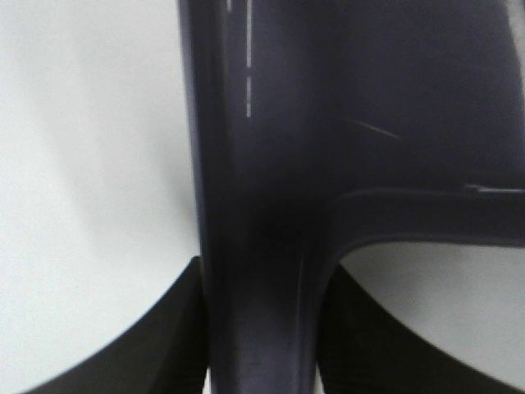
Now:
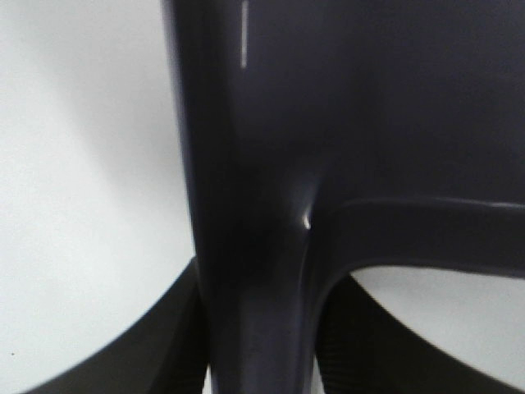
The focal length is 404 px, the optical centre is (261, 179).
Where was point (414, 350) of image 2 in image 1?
on the gripper
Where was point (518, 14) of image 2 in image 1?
out of view
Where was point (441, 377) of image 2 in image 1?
on the gripper
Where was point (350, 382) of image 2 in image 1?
on the gripper
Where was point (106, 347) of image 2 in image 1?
on the gripper
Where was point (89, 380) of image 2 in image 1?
on the gripper
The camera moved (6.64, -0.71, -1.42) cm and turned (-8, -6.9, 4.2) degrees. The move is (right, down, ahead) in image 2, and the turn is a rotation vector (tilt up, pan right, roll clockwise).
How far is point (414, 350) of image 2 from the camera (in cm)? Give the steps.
In image 1: it moves with the camera, so can't triangulate
Depth ~ 7.2 cm
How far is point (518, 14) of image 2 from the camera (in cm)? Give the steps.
In image 1: out of view, so can't triangulate
Depth ~ 9.2 cm
